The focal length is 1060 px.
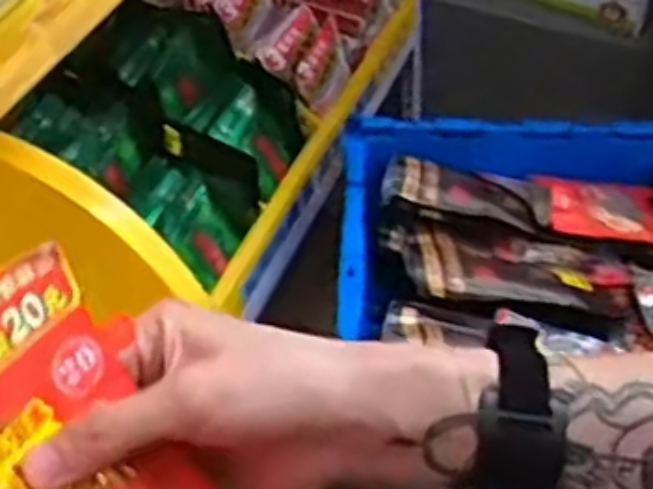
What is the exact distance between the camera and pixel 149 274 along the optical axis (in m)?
0.95

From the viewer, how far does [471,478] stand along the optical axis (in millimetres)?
439

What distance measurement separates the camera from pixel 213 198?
3.445 ft

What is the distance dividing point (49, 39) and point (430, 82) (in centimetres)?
97.2

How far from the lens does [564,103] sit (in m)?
1.47

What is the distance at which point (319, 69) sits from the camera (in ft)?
4.01

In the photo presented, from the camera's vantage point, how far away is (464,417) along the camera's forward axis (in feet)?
1.42

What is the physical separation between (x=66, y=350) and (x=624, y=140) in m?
0.79

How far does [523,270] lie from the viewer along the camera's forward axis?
0.98 metres

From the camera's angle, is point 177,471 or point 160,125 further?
point 160,125

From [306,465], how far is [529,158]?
2.329ft

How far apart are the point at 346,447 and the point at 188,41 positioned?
782 mm

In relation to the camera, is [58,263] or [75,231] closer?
[58,263]

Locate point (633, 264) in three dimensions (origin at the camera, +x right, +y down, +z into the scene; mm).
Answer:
(299, 19, 1034)

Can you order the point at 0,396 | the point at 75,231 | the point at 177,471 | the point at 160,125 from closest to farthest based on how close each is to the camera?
the point at 0,396 < the point at 177,471 < the point at 75,231 < the point at 160,125

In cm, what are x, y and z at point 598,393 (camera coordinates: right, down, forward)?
(11.1, 6.0, 43.9)

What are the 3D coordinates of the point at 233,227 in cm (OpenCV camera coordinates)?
(-9.2, -1.8, 105.3)

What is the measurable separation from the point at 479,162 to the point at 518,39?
0.41 meters

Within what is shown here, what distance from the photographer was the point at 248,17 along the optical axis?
1.19m

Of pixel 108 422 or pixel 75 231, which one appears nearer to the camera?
pixel 108 422

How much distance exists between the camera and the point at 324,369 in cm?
43.0

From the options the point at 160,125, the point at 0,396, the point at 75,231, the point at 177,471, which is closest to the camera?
the point at 0,396

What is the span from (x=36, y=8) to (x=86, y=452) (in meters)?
0.30
